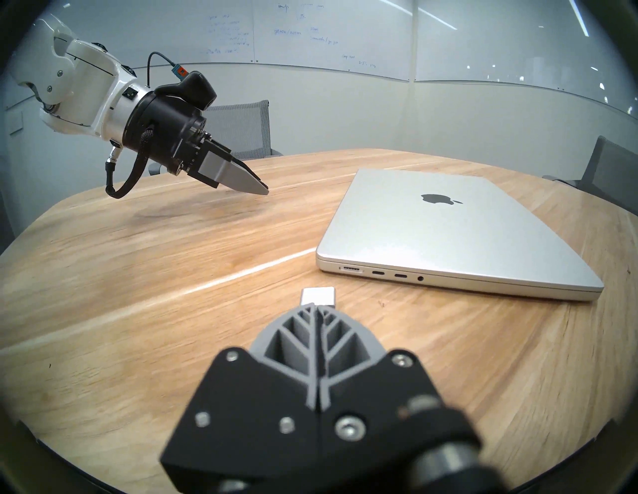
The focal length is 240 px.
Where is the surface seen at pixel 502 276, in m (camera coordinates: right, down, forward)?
(0.121, 0.022, 0.143)

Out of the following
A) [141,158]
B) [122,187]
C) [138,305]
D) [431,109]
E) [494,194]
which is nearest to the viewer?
[138,305]

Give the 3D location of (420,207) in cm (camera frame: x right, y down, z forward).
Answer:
(11.2, -3.7, 25.5)

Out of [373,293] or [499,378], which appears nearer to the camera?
[499,378]

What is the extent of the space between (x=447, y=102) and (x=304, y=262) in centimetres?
287.2

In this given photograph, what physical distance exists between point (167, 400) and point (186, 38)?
2005 millimetres

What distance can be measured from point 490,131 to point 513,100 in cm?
34.8

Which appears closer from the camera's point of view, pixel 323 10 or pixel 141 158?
pixel 141 158

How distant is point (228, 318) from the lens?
0.141 metres

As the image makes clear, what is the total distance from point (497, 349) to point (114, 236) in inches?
13.77

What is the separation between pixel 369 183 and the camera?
341 mm

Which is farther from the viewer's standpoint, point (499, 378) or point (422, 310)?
point (422, 310)

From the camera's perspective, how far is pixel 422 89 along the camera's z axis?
244.7cm

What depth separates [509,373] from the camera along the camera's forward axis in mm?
101

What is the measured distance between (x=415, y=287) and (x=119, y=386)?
0.181 metres

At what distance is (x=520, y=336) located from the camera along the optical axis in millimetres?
120

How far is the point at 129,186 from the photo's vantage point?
0.234 meters

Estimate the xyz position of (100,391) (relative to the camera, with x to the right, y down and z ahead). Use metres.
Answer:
(-0.104, 0.072, 0.092)

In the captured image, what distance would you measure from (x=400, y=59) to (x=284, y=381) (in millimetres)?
3137

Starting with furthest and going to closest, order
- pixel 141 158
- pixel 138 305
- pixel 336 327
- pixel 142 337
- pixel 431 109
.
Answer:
pixel 431 109
pixel 141 158
pixel 138 305
pixel 142 337
pixel 336 327

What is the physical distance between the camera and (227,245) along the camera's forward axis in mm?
220

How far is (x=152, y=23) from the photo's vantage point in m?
1.150

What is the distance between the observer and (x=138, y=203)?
34.2 cm
